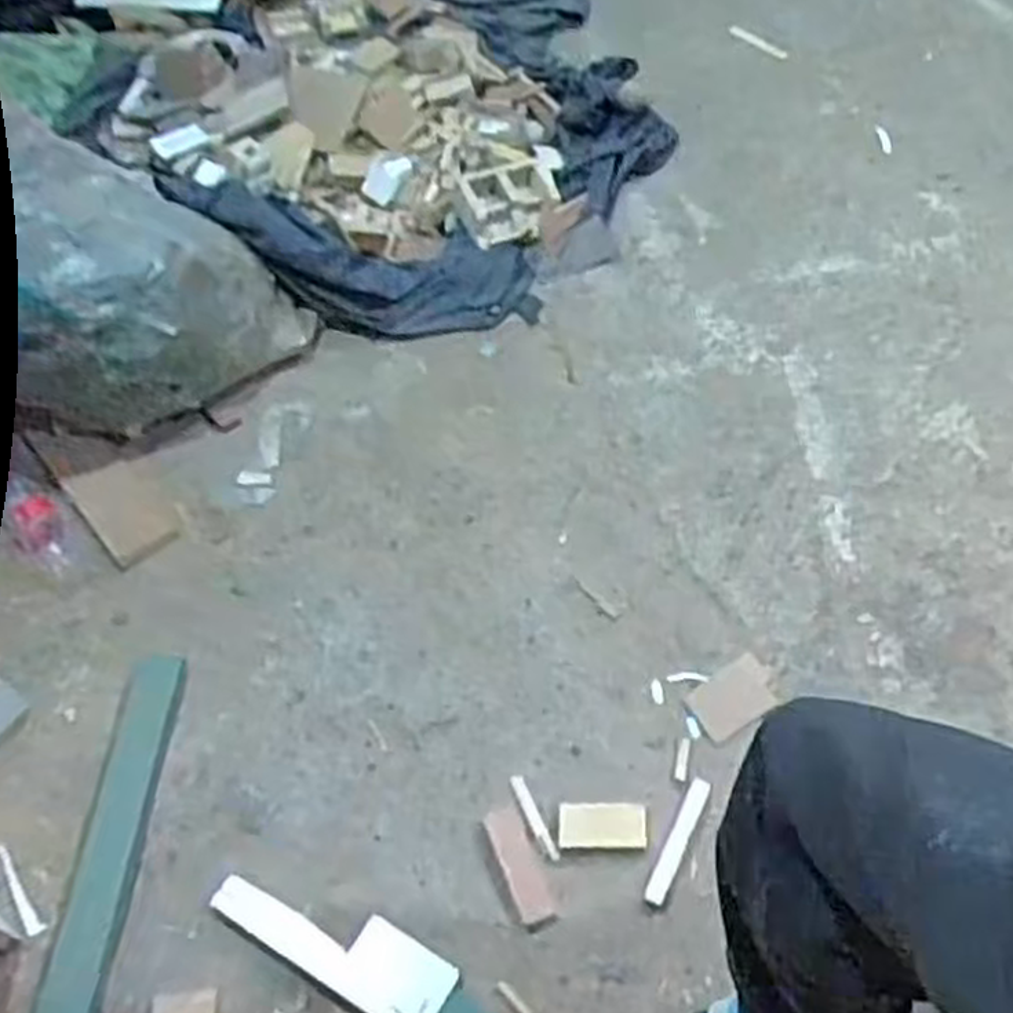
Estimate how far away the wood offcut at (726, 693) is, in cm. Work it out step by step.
Opposite edges: (696, 720), (771, 671)
Actual span ~ 11.5 cm
Span in the image = sqrt((771 - 696)**2 + (720 - 671)**2) = 90 px
Focal length ~ 1050 px
Distance from the camera = focal length * actual span / span in the image = 1050 * 11.5 / 90 = 134.2 cm
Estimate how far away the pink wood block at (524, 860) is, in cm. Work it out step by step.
Opposite edges: (497, 808), (542, 925)
Actual span ~ 14.6 cm
Span in the image = sqrt((542 - 497)**2 + (925 - 808)**2) = 125 px
Distance from the camera = focal length * actual span / span in the image = 1050 * 14.6 / 125 = 122.6 cm
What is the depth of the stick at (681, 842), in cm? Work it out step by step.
Opposite edges: (704, 779), (651, 907)
Actual span ~ 16.4 cm
Span in the image = sqrt((704 - 651)**2 + (907 - 779)**2) = 139 px
Distance from the camera = focal length * actual span / span in the image = 1050 * 16.4 / 139 = 123.9 cm
